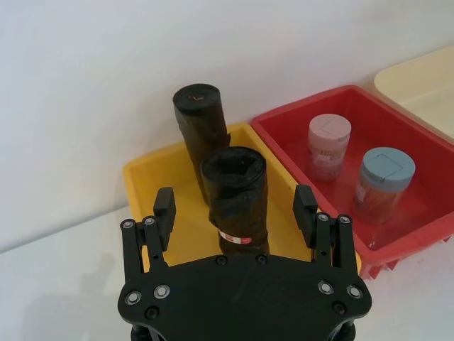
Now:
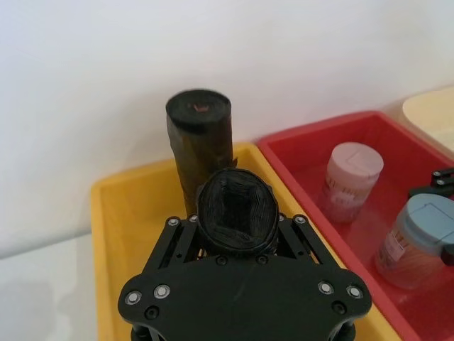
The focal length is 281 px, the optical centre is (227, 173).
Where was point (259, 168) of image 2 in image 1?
[253, 143]
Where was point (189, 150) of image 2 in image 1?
[193, 129]
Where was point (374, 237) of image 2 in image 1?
[352, 189]
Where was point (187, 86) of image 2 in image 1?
[188, 82]
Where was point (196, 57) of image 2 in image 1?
[193, 60]
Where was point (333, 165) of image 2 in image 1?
[311, 133]
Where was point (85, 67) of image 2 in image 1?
[113, 77]
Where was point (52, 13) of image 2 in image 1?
[88, 42]
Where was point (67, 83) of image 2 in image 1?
[101, 90]
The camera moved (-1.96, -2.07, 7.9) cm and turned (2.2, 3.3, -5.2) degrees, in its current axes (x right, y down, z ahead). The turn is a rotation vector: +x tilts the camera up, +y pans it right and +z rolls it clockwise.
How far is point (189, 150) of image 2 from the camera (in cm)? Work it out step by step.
Match in image 1: (193, 129)
Lens distortion: small
Without the rotation = (193, 129) rotated by (-2.2, -3.3, 5.2) degrees = (180, 136)
Parallax in y = 136 - 150 = -14 px
Pixels from centre = 136 - 173 = -37 px
Depth = (focal length * move down - pixels from centre * move ahead) / parallax = (281 * (-2.07) - (-37) * 7.9) / (-14) = (-581.67 - (-292.3)) / (-14) = -289.37 / (-14) = 20.7 cm
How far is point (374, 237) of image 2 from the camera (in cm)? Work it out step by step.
Match in image 1: (352, 189)
Lens distortion: small
Without the rotation = (352, 189) rotated by (-2.2, -3.3, 5.2) degrees = (331, 210)
Parallax in x = 331 - 374 = -43 px
Pixels from centre = 331 - 227 = 104 px
Depth = (focal length * move right - pixels from centre * move ahead) / parallax = (281 * (-1.96) - 104 * 7.9) / (-43) = (-550.76 - 821.6) / (-43) = -1372.36 / (-43) = 31.9 cm
